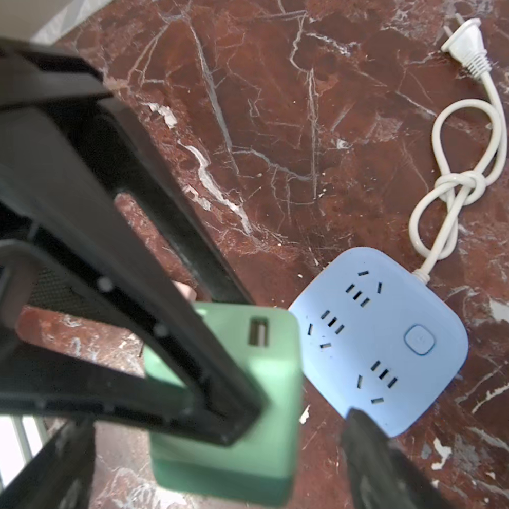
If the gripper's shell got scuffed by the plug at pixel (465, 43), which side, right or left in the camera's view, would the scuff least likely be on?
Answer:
left
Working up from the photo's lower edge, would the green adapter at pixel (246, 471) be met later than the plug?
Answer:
no
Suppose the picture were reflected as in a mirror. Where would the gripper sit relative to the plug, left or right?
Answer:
right
